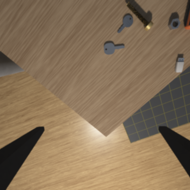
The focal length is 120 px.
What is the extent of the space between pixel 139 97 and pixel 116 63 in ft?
0.359

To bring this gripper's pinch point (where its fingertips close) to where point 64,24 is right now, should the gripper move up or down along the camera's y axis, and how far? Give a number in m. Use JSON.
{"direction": "up", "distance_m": 0.186}

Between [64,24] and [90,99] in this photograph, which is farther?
[90,99]

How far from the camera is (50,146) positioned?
47.93 inches

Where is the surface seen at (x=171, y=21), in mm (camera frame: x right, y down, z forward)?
(166, -161, 253)

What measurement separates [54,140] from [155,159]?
1070 mm

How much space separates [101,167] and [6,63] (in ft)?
4.241

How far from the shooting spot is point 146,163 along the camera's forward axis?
4.168ft

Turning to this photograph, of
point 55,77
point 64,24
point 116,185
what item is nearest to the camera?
point 64,24

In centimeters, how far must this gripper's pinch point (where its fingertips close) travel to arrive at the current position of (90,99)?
21.2

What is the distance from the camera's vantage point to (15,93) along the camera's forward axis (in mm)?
1045

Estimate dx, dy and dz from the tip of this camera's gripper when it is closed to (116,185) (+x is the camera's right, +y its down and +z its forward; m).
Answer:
(0.251, 1.023, 1.274)

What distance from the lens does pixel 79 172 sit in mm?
1328

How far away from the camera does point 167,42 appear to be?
0.273 meters

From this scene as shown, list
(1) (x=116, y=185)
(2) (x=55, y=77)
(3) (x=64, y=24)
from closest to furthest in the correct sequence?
(3) (x=64, y=24)
(2) (x=55, y=77)
(1) (x=116, y=185)

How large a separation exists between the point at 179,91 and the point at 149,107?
9.1cm

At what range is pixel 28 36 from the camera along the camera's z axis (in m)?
0.279

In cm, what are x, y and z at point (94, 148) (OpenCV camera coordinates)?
(0.1, 54.0, 121.8)

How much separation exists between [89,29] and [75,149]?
3.912 feet

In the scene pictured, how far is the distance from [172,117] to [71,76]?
307 millimetres

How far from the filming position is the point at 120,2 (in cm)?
25.1

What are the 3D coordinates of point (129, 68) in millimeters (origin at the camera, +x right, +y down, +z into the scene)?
(86, -66, 294)

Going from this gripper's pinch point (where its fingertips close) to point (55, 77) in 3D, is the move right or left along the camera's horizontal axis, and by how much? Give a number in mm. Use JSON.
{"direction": "left", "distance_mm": 104}

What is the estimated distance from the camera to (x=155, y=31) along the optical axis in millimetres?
266

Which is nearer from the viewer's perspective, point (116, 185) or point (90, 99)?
point (90, 99)

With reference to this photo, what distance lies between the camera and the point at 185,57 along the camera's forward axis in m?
0.282
